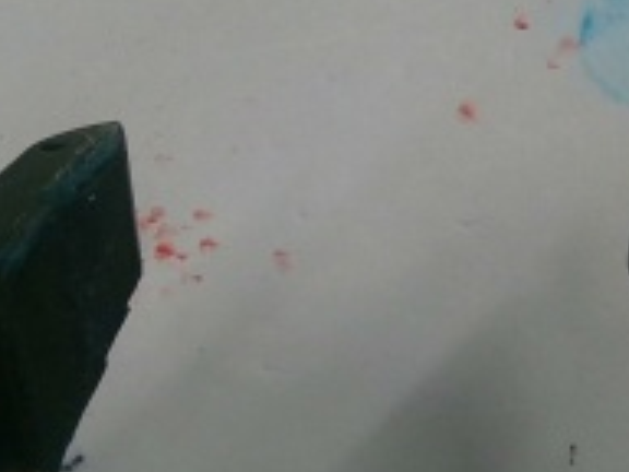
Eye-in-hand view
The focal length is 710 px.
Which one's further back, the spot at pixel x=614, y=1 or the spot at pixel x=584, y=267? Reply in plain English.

The spot at pixel x=614, y=1 is more distant.

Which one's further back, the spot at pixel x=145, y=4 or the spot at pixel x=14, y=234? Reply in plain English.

The spot at pixel x=145, y=4 is more distant.

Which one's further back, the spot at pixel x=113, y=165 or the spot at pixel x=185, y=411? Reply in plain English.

The spot at pixel x=185, y=411 is more distant.

